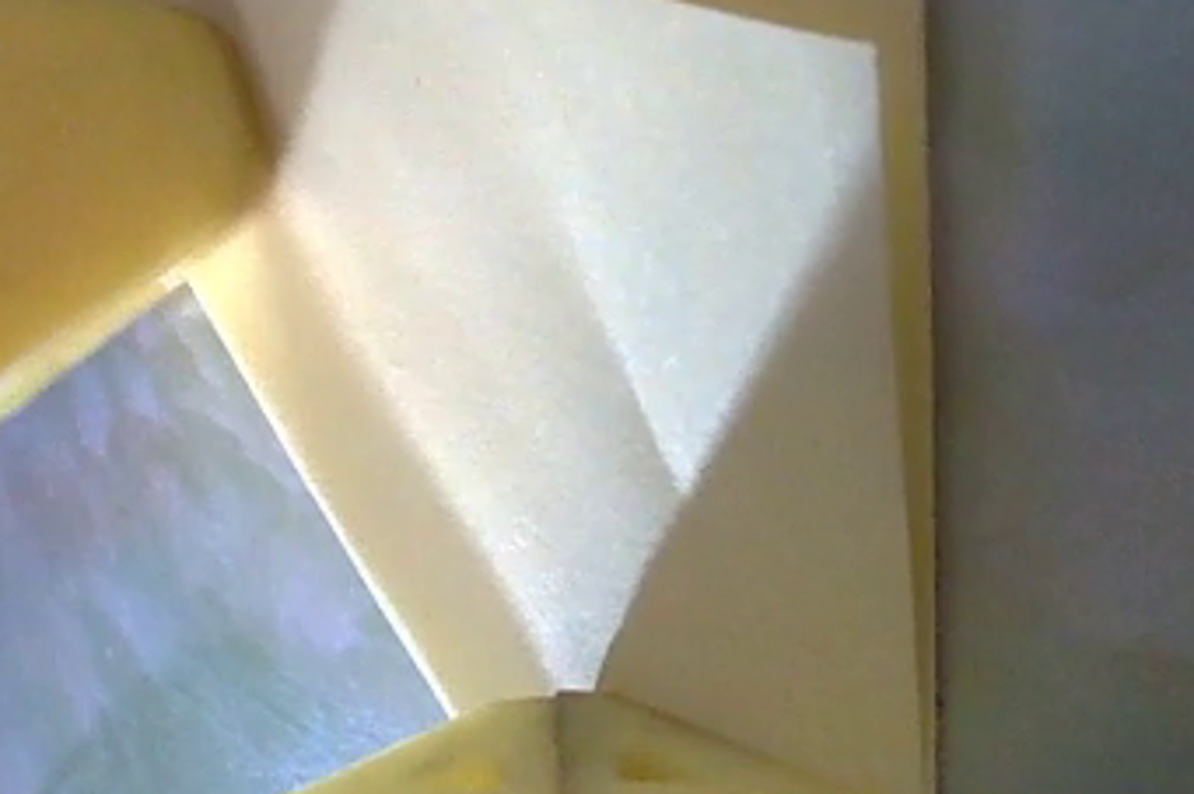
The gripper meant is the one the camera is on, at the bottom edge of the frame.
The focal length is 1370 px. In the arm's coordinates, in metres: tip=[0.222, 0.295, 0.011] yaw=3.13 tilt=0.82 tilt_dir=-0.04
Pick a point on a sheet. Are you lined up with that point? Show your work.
Sheet: pixel (565, 264)
Spot straight below the gripper: (591, 747)
Gap right in the picture ≈ 0.000 m
Gap up in the picture ≈ 0.036 m
Picture right, in the arm's axes = (cos(yaw), sin(yaw)) = (cos(3.13), sin(3.13)) = (-1.000, 0.012)
Picture up, in the arm's axes = (-sin(yaw), cos(yaw)) = (-0.012, -1.000)
Move = gap right * picture right + gap up * picture up = 0.000 * (-1.000, 0.012) + 0.036 * (-0.012, -1.000) = (0.000, -0.036) m
New position = tip + move = (0.222, 0.295) + (0.000, -0.036) = (0.222, 0.259) m
Distance to move = sqrt(0.000^2 + (-0.036)^2) = 0.036 m
Lined up (within 0.02 m)? 0.036 >= 0.02, so no
